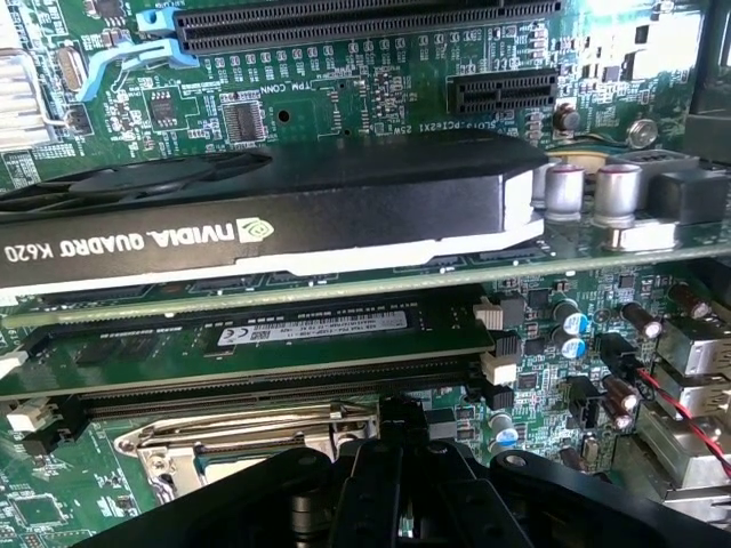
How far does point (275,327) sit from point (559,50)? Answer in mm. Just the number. 107
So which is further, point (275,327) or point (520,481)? point (275,327)
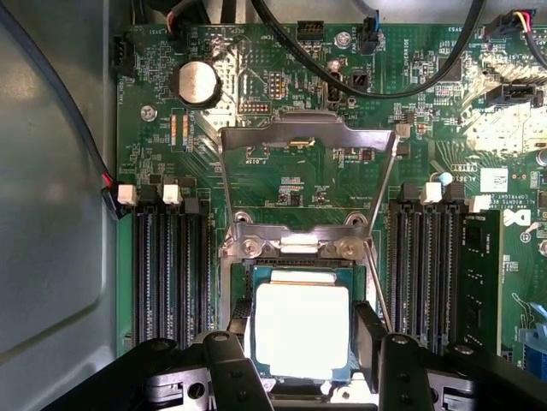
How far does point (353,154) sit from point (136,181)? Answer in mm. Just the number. 107
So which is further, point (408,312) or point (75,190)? point (408,312)
